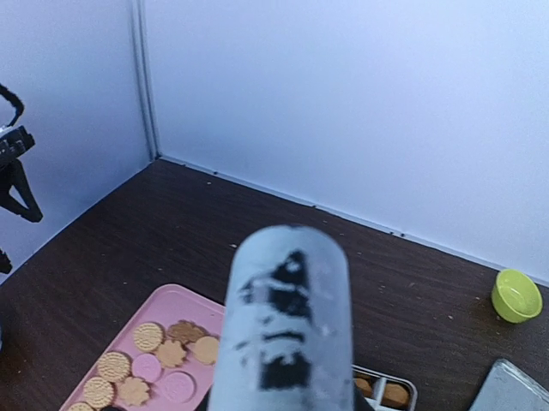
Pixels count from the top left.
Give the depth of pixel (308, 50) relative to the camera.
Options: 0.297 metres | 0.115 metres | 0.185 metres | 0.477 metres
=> 0.477 metres
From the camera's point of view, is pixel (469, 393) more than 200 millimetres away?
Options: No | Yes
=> Yes
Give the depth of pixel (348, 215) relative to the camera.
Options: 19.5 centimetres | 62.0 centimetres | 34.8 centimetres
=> 62.0 centimetres
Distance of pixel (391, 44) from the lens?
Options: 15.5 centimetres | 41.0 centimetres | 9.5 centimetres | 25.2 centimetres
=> 41.0 centimetres
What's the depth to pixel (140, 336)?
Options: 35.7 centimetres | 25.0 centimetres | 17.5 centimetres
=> 35.7 centimetres
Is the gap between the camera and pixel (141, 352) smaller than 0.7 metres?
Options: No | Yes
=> Yes
